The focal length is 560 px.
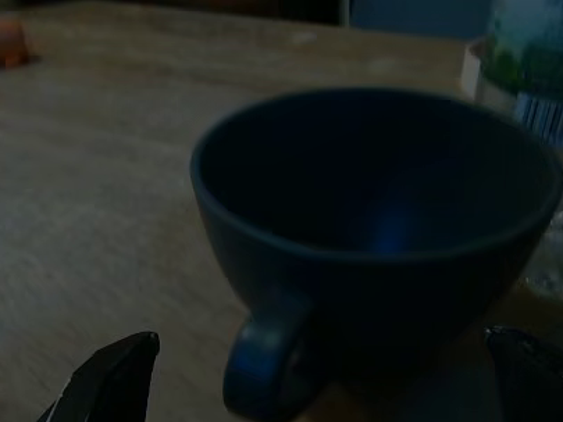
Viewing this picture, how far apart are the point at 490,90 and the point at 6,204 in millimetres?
219

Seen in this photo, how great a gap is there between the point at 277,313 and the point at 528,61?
11.0 cm

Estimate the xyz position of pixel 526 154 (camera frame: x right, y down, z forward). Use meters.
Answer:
(0.070, -0.016, 0.164)

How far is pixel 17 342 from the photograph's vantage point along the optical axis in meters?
0.19

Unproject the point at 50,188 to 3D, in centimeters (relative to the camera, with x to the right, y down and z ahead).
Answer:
(-11.6, -1.1, 28.2)

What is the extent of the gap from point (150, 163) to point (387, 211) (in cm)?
15.2

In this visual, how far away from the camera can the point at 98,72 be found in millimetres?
446

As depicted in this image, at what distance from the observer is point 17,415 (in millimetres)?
160

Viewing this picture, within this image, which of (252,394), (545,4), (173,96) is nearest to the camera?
(252,394)

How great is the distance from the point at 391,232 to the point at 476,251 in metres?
0.08

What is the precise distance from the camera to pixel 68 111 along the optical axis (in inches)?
14.85

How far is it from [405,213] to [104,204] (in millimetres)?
145

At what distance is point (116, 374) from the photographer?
0.09 m

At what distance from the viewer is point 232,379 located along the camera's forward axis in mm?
115

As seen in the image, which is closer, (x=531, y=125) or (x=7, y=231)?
(x=531, y=125)

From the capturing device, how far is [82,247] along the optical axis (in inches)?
9.32

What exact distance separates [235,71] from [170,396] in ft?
1.05

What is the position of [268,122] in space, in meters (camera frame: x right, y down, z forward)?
(-0.004, -0.030, 0.193)

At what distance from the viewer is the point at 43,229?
9.79 inches

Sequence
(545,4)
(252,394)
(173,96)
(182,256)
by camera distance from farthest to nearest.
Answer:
(173,96) → (182,256) → (545,4) → (252,394)

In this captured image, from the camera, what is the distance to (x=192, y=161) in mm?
155

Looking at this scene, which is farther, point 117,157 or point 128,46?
point 128,46

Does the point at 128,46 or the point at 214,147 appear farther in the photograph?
the point at 128,46
